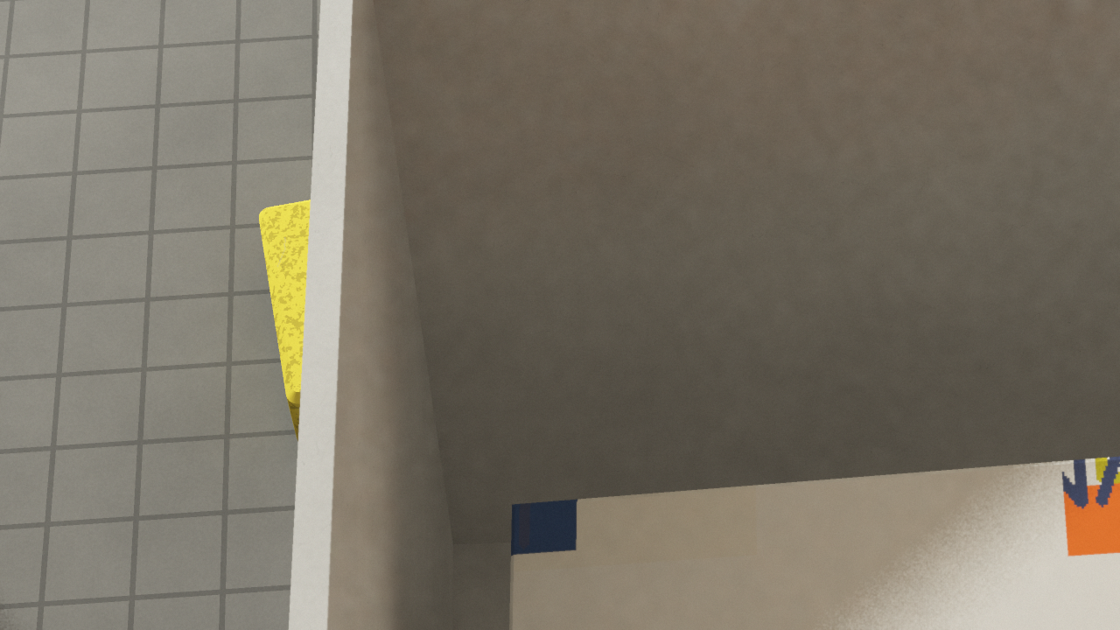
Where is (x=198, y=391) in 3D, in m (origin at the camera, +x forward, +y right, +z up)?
(0.569, -0.091, -0.019)

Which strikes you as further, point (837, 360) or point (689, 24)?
point (837, 360)

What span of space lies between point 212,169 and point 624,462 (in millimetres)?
163

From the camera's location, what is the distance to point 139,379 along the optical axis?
0.57 metres

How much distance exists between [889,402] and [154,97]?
0.24m

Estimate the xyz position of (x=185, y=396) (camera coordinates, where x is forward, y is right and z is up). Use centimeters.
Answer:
(56.8, -9.4, -2.0)

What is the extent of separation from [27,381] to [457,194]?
0.19 metres

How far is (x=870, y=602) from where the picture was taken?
13.96 inches

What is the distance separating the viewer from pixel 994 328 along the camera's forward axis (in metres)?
0.47

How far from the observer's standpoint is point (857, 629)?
354mm

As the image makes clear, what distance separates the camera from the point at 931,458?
0.51m

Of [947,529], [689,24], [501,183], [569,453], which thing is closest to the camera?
[947,529]

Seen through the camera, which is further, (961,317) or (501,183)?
(961,317)

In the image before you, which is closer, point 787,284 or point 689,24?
point 689,24

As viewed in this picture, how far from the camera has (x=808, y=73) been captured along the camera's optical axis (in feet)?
1.31

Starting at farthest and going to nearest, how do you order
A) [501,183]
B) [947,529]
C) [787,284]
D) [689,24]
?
[787,284]
[501,183]
[689,24]
[947,529]

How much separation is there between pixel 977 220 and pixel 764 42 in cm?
6.9

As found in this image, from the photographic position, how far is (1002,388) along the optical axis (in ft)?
1.59

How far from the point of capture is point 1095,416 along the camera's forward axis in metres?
0.50

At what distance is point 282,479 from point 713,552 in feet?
0.69

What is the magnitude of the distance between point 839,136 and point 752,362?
0.08m

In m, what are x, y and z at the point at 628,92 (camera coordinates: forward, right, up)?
(0.402, 0.012, 0.039)

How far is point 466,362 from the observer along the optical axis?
0.47m
